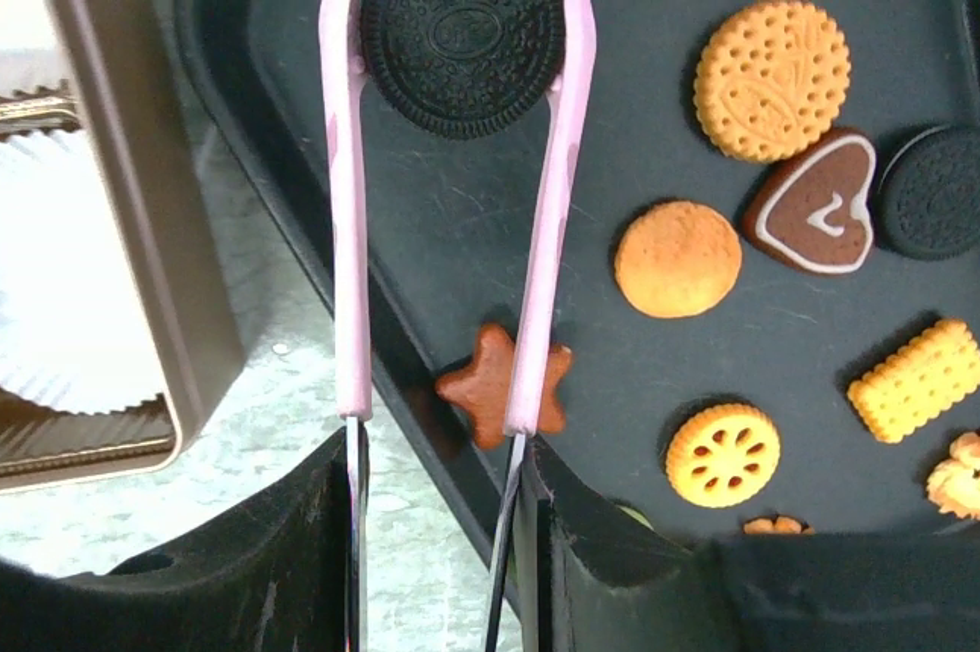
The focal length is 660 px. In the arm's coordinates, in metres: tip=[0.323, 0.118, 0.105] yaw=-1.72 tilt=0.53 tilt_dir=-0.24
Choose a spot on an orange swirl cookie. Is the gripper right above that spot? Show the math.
Orange swirl cookie: at (771, 84)
Where the gripper would land: (441, 324)
Offset right in the image ≈ 0.105 m
Offset up in the image ≈ 0.080 m
Image right, in the arm's axes = (cos(yaw), sin(yaw)) = (cos(-1.72), sin(-1.72)) = (-0.149, -0.989)
Image up, in the arm's axes = (-sin(yaw), cos(yaw)) = (0.989, -0.149)
Move = offset right × image right + offset up × image up = 0.105 × (-0.149, -0.989) + 0.080 × (0.989, -0.149) = (0.063, -0.116) m
New position = tip + move = (0.323, 0.118) + (0.063, -0.116) = (0.386, 0.002) m
Distance to move = √(0.063² + (-0.116)²) = 0.132 m
Lined up (within 0.02 m)? 0.132 ≥ 0.02, so no
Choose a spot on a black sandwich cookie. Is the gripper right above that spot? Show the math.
Black sandwich cookie: at (945, 190)
Where the gripper would land: (441, 324)
Offset right in the image ≈ 0.171 m
Offset up in the image ≈ 0.047 m
Image right, in the arm's axes = (cos(yaw), sin(yaw)) = (cos(-1.72), sin(-1.72)) = (-0.149, -0.989)
Image up, in the arm's axes = (-sin(yaw), cos(yaw)) = (0.989, -0.149)
Move = offset right × image right + offset up × image up = 0.171 × (-0.149, -0.989) + 0.047 × (0.989, -0.149) = (0.021, -0.176) m
New position = tip + move = (0.323, 0.118) + (0.021, -0.176) = (0.344, -0.058) m
Distance to move = √(0.021² + (-0.176)²) = 0.177 m
Lined up (within 0.02 m)? 0.177 ≥ 0.02, so no
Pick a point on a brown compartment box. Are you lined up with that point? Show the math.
Brown compartment box: at (8, 446)
Where the gripper would land: (441, 324)
Offset right in the image ≈ -0.135 m
Offset up in the image ≈ -0.024 m
Image right, in the arm's axes = (cos(yaw), sin(yaw)) = (cos(-1.72), sin(-1.72)) = (-0.149, -0.989)
Image up, in the arm's axes = (-sin(yaw), cos(yaw)) = (0.989, -0.149)
Move = offset right × image right + offset up × image up = -0.135 × (-0.149, -0.989) + (-0.024) × (0.989, -0.149) = (-0.004, 0.137) m
New position = tip + move = (0.323, 0.118) + (-0.004, 0.137) = (0.319, 0.255) m
Distance to move = √((-0.004)² + 0.137²) = 0.137 m
Lined up (within 0.02 m)? 0.137 ≥ 0.02, so no
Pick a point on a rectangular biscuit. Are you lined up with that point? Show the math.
Rectangular biscuit: at (936, 370)
Where the gripper would land: (441, 324)
Offset right in the image ≈ 0.189 m
Offset up in the image ≈ -0.021 m
Image right, in the arm's axes = (cos(yaw), sin(yaw)) = (cos(-1.72), sin(-1.72)) = (-0.149, -0.989)
Image up, in the arm's axes = (-sin(yaw), cos(yaw)) = (0.989, -0.149)
Move = offset right × image right + offset up × image up = 0.189 × (-0.149, -0.989) + (-0.021) × (0.989, -0.149) = (-0.049, -0.184) m
New position = tip + move = (0.323, 0.118) + (-0.049, -0.184) = (0.274, -0.066) m
Distance to move = √((-0.049)² + (-0.184)²) = 0.190 m
Lined up (within 0.02 m)? 0.190 ≥ 0.02, so no
